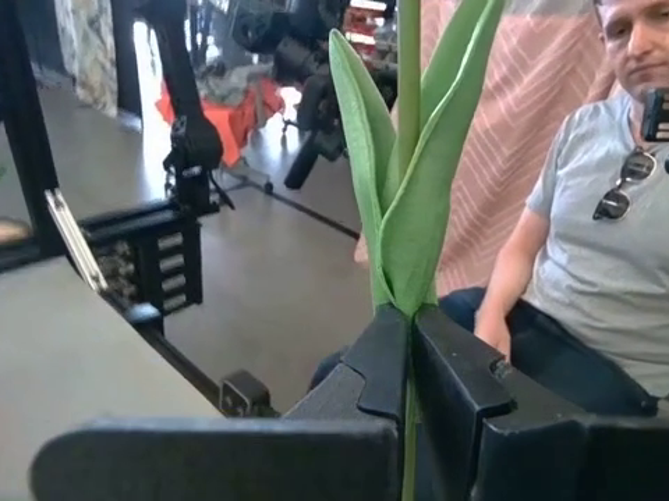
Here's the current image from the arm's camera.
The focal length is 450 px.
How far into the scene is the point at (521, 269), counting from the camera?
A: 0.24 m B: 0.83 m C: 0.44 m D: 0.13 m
B

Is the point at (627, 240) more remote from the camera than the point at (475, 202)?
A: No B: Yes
A

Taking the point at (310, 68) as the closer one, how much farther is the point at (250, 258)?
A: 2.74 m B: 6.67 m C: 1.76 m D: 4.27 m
C

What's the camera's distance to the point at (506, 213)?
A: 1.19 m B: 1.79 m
B

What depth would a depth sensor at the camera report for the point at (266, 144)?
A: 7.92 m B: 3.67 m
B

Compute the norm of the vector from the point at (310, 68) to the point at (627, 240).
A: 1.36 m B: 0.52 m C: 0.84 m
B

